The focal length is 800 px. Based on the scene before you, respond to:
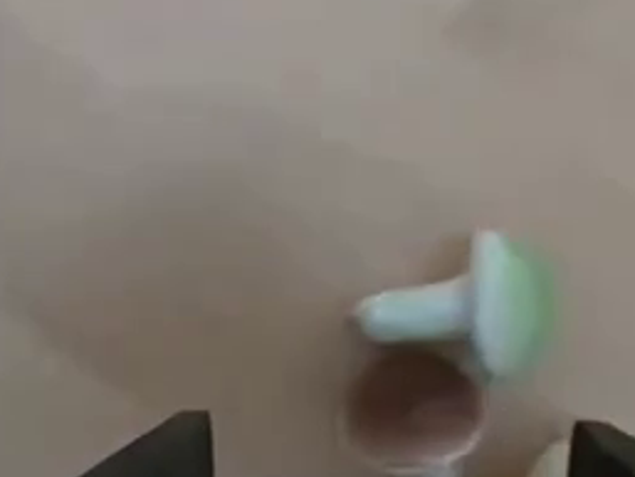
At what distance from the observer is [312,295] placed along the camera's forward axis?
6.37 inches

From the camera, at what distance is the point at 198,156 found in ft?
0.52

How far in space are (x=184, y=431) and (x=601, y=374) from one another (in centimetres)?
10.7

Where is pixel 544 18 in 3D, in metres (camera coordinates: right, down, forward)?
(0.046, -0.044, 0.167)

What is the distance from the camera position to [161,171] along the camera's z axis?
158mm

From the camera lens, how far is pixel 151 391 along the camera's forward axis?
15.8 centimetres

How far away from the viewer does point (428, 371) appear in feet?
0.50

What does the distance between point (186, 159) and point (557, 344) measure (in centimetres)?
8.6

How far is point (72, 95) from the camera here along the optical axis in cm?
15.6

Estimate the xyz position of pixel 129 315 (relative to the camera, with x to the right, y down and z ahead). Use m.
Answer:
(-0.037, 0.015, 0.157)

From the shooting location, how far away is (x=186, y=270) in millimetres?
159

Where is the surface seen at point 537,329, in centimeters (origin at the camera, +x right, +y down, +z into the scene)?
(4.4, 1.8, 15.8)

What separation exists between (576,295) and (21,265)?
0.371 ft

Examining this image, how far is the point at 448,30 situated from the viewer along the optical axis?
0.539 ft

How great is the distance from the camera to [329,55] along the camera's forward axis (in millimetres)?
161

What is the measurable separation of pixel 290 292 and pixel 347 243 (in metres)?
0.01

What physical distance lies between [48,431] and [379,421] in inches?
2.57

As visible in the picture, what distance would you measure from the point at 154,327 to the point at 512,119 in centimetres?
8.4
